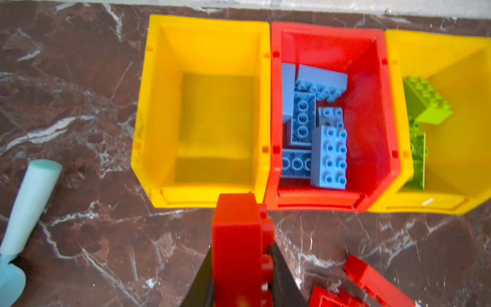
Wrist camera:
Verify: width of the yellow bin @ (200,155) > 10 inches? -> No
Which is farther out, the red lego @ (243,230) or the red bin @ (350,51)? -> The red bin
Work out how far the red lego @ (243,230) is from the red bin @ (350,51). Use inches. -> 9.0 inches
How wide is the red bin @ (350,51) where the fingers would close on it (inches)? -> 4.7 inches
